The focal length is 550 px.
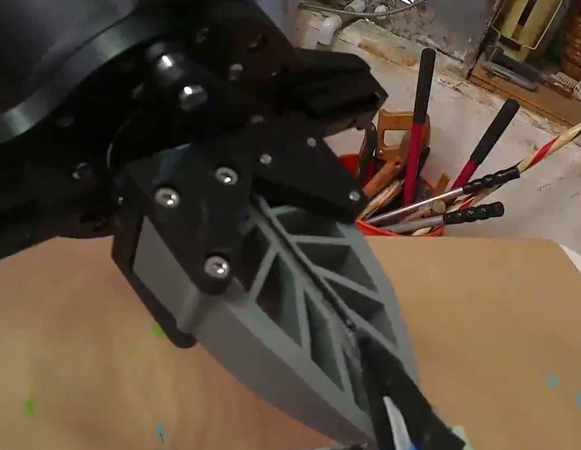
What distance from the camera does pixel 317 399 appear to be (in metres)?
0.124

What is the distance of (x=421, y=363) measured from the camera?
1.006 ft

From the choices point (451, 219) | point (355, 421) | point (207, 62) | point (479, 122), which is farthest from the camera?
point (479, 122)

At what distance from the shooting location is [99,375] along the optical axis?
0.857 ft

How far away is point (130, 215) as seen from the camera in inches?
5.60

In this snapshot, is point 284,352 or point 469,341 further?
point 469,341

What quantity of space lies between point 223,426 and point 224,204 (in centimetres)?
15.0

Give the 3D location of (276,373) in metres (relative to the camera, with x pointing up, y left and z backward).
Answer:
(-0.035, 0.004, -0.127)

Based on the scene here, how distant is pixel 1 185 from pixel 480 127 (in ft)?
4.061

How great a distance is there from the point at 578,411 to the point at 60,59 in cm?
32.5

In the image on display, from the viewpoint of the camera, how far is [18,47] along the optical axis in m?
0.144

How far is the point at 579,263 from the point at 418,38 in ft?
3.508

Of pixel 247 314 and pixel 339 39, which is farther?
pixel 339 39

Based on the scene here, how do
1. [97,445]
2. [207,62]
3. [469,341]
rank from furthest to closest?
[469,341], [97,445], [207,62]

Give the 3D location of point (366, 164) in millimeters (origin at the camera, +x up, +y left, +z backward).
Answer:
(148, -169, -1264)

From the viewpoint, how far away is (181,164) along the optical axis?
0.144 m

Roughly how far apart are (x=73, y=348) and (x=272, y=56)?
18.0cm

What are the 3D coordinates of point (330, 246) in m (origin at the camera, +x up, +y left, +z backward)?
(-0.005, -0.010, -0.152)

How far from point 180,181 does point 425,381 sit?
213 mm

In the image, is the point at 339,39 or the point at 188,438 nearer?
the point at 188,438

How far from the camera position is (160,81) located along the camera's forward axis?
13.7 cm

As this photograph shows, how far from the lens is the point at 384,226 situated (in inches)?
45.81

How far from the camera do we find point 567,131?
41.24 inches
